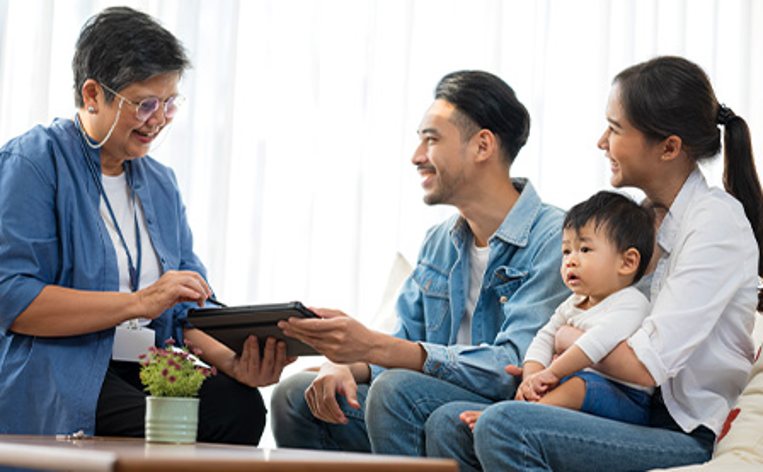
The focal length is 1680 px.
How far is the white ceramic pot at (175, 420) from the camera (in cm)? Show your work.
Edge pixels: (144, 419), (198, 419)
Real span ≈ 7.5 cm
Apparent span = 198 - 144 = 54 px
Distance = focal length * real span / apparent span = 1680 * 7.5 / 54 = 233.3 cm
